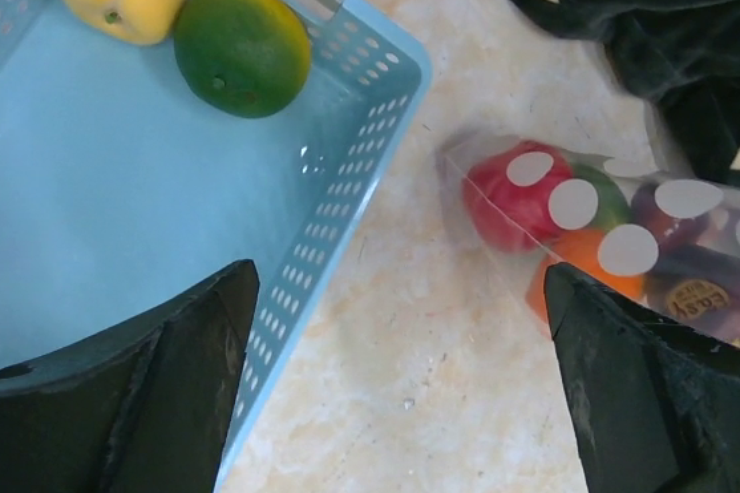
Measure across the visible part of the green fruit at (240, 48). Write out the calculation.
Actual size ≈ 7.5 cm
Opposite edges: (178, 17), (305, 81)
Size in the image = √((305 − 178)² + (81 − 17)²) = 142 px
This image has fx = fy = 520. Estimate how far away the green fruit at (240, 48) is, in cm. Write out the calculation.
Depth = focal length × actual size / size in the image = 520 × 7.5 / 142 = 27.5 cm
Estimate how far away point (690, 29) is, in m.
0.397
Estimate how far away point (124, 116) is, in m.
0.308
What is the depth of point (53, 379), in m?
0.070
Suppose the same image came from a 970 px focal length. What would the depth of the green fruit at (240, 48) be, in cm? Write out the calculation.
Depth = focal length × actual size / size in the image = 970 × 7.5 / 142 = 51.2 cm
